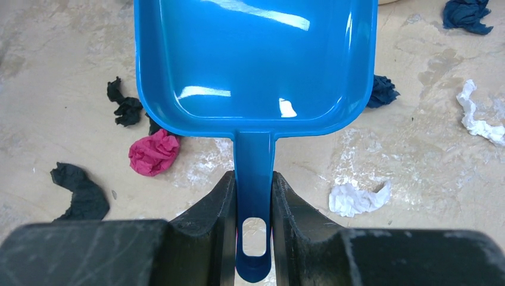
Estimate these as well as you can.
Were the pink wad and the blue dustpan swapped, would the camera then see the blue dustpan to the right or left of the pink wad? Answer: left
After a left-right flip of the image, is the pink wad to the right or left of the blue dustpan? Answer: right
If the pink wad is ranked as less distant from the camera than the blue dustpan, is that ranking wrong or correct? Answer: wrong
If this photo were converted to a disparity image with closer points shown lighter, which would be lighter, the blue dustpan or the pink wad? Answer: the blue dustpan
